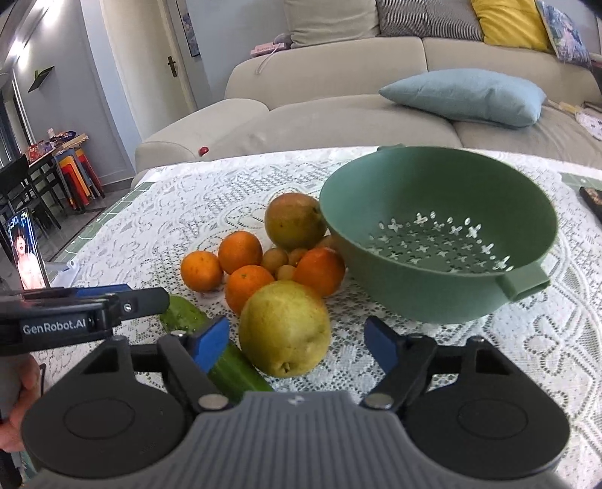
Can the camera see the colander right now? Reply YES or NO.
YES

Give the depth of the point at column 353, row 316 relative to the camera. I need it in centimeters.
22.5 cm

